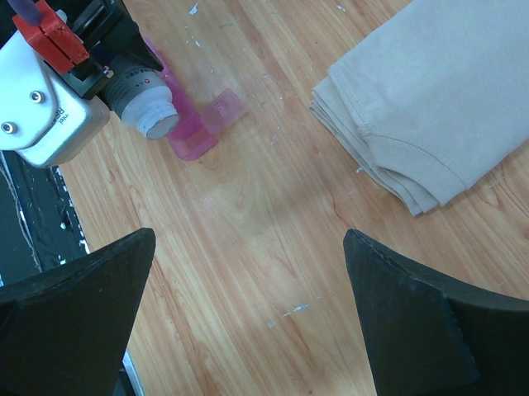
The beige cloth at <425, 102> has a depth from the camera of 25.5 centimetres.
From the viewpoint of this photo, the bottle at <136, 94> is 26.4 centimetres away.
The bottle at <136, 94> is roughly 4.7 centimetres across.
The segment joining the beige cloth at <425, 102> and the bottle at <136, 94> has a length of 23.4 centimetres.
